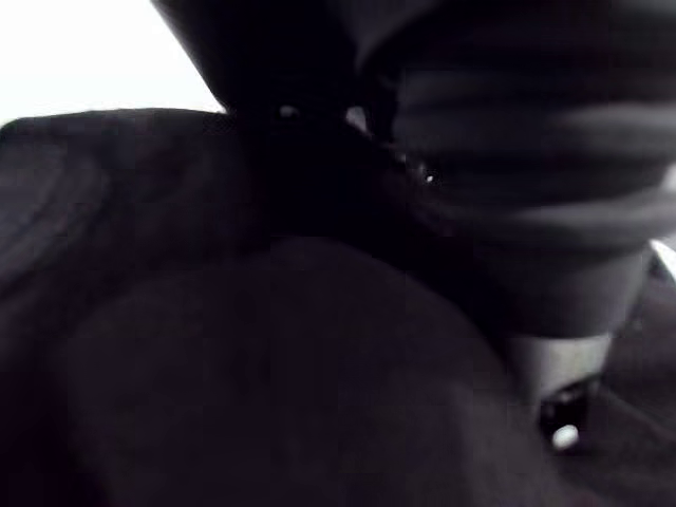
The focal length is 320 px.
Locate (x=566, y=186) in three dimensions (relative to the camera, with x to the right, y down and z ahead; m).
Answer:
(0.037, -0.013, 0.054)

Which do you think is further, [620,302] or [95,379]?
[620,302]

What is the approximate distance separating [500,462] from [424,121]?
0.068m

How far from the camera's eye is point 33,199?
83 mm

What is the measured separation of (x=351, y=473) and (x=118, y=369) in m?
0.051

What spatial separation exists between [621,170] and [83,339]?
10.0cm

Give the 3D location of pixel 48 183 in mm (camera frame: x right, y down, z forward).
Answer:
(-81, -22, 86)

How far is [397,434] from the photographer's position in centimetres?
6.4

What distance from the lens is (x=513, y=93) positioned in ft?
0.162

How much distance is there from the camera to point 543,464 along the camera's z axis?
7.2 cm

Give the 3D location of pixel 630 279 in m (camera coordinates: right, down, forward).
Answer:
(0.063, 0.003, 0.072)

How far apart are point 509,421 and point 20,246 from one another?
0.373 ft

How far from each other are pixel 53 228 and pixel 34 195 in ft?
0.059

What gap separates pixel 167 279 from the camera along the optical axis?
0.071m

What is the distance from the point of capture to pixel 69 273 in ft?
0.228

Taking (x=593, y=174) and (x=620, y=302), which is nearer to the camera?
(x=593, y=174)

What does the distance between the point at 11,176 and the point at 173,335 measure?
0.076m

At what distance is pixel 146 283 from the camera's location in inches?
2.82

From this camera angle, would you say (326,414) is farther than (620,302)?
No

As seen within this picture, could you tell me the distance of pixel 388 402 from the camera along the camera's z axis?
2.58 inches

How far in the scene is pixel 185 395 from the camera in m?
0.062
